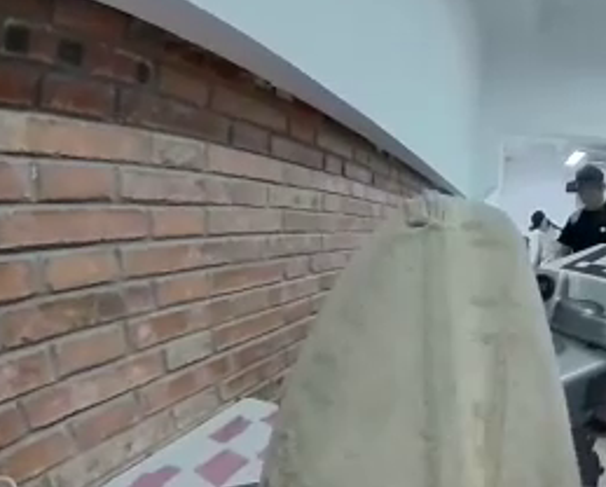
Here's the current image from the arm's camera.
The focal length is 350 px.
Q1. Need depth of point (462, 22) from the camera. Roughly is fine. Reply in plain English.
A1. Somewhere near 1.8 m.

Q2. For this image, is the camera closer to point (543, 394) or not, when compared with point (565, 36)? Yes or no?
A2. Yes

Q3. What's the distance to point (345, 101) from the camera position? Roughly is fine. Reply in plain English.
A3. I'd say 0.8 m.

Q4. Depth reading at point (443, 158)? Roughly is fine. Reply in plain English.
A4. Around 1.7 m.

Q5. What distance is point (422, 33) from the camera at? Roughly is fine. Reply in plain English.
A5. It's roughly 1.2 m from the lens.

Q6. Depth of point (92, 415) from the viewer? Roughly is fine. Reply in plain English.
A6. It's roughly 0.5 m from the lens.

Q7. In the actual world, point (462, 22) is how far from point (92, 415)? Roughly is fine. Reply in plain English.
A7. About 2.3 m, straight-line.

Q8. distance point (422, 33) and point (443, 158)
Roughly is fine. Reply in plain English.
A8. Around 0.6 m.

